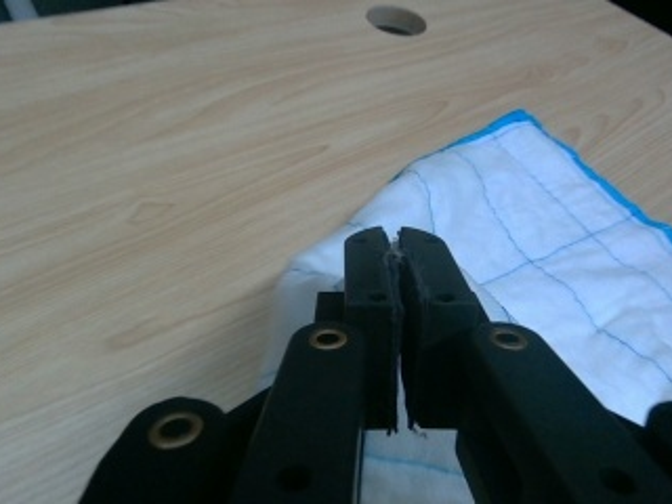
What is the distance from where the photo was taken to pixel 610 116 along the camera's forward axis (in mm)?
318

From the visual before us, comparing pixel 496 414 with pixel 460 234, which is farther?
pixel 460 234

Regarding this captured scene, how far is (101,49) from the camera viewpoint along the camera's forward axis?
289 mm

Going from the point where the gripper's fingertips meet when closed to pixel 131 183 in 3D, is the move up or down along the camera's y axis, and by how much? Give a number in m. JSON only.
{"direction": "up", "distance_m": 0.040}

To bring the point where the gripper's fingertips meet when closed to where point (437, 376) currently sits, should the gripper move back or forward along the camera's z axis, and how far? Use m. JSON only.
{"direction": "back", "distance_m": 0.033}

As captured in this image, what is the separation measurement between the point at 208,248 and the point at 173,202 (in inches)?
1.32

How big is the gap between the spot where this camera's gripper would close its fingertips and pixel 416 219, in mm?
110

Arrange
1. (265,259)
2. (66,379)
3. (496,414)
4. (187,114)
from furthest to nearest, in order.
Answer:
(187,114)
(265,259)
(66,379)
(496,414)

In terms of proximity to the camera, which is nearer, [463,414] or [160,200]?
[463,414]

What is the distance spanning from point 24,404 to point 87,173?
114mm

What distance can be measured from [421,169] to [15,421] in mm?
200

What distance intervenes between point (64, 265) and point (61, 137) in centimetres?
8.4

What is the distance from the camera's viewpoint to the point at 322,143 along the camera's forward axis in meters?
0.26

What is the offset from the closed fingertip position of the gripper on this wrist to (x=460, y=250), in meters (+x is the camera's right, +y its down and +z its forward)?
(0.047, -0.007, 0.106)

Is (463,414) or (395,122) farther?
(395,122)

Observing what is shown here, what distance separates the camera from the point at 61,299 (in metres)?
0.18

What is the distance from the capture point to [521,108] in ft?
1.01

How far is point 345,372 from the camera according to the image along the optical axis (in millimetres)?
65

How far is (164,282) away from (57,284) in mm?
42

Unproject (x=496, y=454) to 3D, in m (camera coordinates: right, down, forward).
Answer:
(0.023, 0.029, 0.065)

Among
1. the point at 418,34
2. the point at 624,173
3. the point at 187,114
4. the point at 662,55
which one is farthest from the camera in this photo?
the point at 662,55

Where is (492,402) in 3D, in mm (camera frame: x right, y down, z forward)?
(22, 21, 63)

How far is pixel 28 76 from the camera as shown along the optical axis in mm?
263

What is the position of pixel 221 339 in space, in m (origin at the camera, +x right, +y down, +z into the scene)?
(-0.045, 0.034, 0.181)

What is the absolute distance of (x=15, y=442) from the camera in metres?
0.15

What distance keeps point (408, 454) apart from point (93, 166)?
196 millimetres

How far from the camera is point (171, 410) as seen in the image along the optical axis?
0.203 feet
